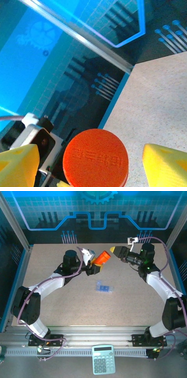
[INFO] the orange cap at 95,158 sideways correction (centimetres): right by 0.4
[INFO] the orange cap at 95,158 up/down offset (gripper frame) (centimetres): down by 2.0
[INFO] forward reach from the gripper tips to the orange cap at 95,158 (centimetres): 1.3
